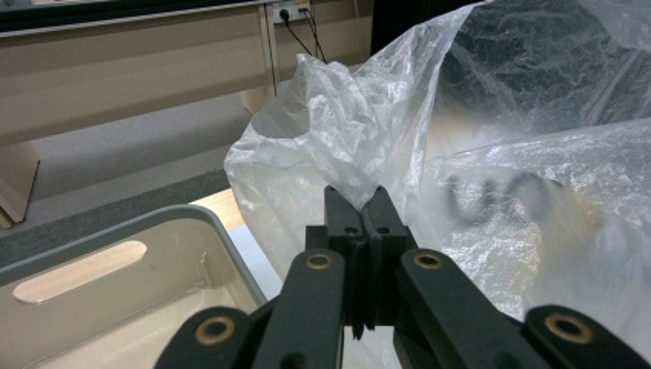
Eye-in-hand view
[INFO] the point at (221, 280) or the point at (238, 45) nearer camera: The point at (221, 280).
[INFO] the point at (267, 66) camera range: 1.58 m.
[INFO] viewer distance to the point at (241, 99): 2.25 m.
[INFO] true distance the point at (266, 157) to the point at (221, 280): 0.18 m.
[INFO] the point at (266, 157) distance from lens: 0.16 m.
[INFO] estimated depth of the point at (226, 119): 2.11 m.
